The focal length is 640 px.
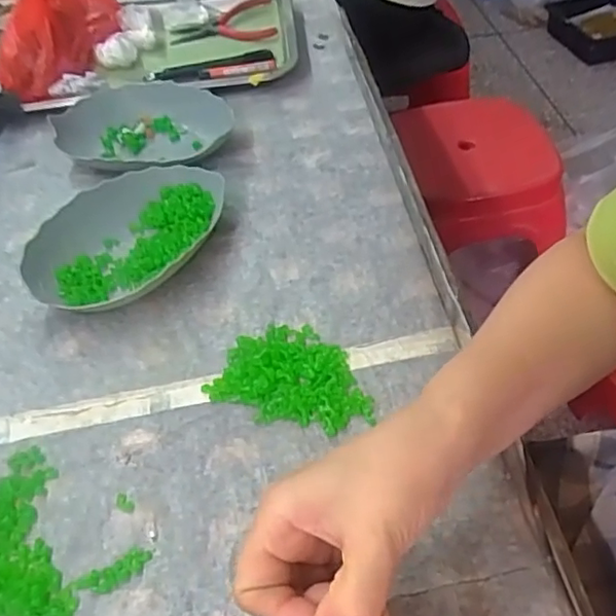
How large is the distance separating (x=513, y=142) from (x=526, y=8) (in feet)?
4.194

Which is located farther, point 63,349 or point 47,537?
point 63,349

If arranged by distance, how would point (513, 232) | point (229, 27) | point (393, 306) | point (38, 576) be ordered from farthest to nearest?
point (513, 232) > point (229, 27) > point (393, 306) > point (38, 576)

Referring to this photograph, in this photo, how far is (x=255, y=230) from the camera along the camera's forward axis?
51.5 centimetres

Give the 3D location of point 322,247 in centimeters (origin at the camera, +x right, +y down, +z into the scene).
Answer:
(1.1, -4.7, 49.3)

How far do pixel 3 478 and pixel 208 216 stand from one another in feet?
0.786

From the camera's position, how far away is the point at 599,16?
6.388 feet

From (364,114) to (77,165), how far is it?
26.6 centimetres

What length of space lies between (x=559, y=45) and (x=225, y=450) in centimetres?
200.5

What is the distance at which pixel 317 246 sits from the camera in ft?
1.620

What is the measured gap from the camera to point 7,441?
0.406 m

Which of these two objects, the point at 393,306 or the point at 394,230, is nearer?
the point at 393,306

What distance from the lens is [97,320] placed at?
1.524 ft

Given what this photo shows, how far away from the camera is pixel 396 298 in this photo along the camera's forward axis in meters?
0.450

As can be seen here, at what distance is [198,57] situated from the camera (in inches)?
27.45

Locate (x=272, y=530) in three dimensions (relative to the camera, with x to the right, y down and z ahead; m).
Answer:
(-0.014, 0.089, 0.253)

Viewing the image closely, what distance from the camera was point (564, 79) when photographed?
74.29 inches

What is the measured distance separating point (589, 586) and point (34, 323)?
1.388 feet

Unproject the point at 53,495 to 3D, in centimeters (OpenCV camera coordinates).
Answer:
(-15.0, 11.1, 37.7)

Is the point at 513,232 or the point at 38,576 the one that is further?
the point at 513,232

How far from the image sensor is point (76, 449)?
0.396 meters

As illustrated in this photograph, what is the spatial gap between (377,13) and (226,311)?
31.71 inches

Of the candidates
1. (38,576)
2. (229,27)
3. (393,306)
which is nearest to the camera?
(38,576)
